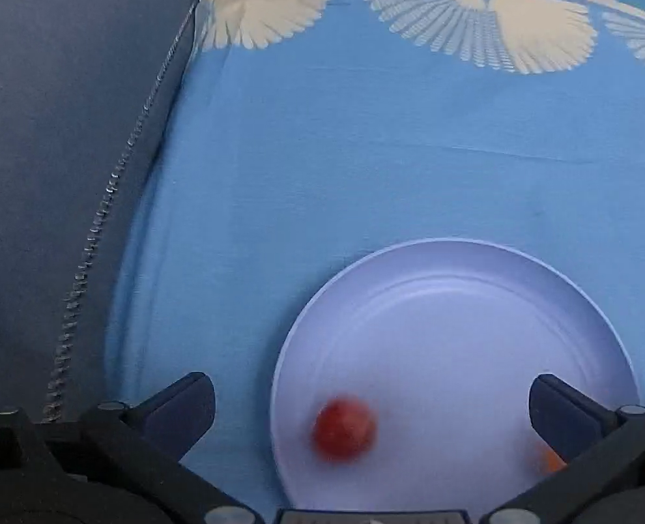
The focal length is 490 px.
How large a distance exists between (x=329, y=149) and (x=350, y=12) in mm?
199

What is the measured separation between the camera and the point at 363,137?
357 millimetres

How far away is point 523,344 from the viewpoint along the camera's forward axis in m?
0.26

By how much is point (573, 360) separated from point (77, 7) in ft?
1.20

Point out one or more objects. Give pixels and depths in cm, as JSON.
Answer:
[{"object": "small red round fruit", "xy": [344, 429], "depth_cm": 21.7}, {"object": "pale lilac round plastic plate", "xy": [455, 282], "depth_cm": 27.5}]

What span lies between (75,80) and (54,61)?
0.02 metres

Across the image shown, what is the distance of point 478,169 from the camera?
1.123 ft

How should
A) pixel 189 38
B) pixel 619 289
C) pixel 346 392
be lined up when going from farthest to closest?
pixel 189 38 > pixel 619 289 > pixel 346 392

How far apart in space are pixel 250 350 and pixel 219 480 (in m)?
0.07

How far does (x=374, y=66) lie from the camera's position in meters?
0.41

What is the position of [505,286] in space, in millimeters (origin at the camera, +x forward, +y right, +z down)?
(271, 108, 15)

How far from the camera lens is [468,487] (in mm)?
218

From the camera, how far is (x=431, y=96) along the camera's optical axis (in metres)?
0.39

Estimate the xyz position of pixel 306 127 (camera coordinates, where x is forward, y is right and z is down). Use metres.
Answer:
(0.361, -0.013, -0.103)

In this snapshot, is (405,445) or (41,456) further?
(405,445)

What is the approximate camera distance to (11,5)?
0.21 meters

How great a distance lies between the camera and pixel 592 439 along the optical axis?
92 millimetres

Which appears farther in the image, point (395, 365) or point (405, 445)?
point (395, 365)
